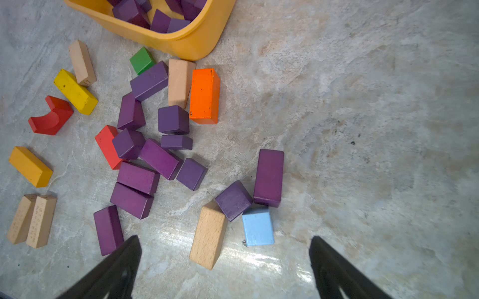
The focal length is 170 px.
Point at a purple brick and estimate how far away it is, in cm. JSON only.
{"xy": [268, 185], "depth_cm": 20.5}
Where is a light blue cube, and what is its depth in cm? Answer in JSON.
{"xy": [257, 219], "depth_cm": 19.4}
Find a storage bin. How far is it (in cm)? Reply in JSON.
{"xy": [190, 44], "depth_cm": 21.0}
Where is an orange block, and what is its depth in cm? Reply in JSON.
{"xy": [205, 82], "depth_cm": 21.8}
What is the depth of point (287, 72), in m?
0.228
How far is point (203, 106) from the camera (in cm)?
21.7
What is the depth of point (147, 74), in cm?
25.5
